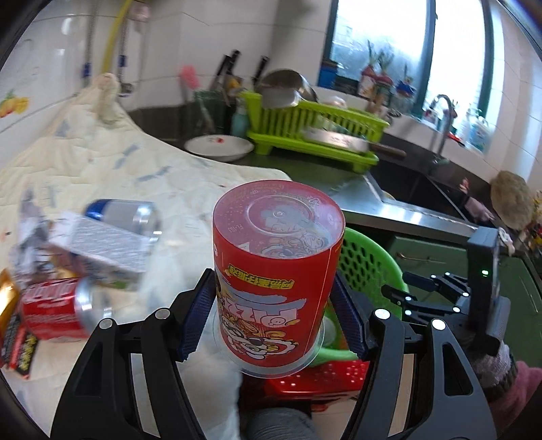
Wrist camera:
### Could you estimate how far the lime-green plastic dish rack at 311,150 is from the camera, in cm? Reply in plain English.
In camera coordinates, the lime-green plastic dish rack at 311,150 has a depth of 55.6 centimeters.

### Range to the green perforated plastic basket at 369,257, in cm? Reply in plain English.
The green perforated plastic basket at 369,257 appears at a camera distance of 38.6 centimeters.

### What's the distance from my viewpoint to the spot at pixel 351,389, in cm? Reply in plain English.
Measured from the camera, the spot at pixel 351,389 is 34.1 centimeters away.

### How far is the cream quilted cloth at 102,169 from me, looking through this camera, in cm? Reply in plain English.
The camera sees the cream quilted cloth at 102,169 at a depth of 34.0 centimeters.

